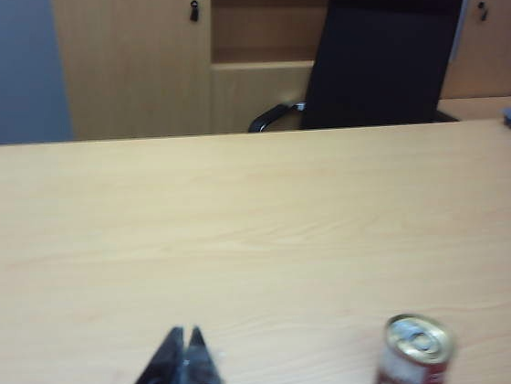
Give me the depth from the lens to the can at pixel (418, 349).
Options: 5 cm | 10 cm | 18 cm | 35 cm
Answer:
35 cm
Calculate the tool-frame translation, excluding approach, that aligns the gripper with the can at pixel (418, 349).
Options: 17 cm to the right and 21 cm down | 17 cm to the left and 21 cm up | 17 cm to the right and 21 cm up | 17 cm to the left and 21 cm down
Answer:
17 cm to the right and 21 cm down
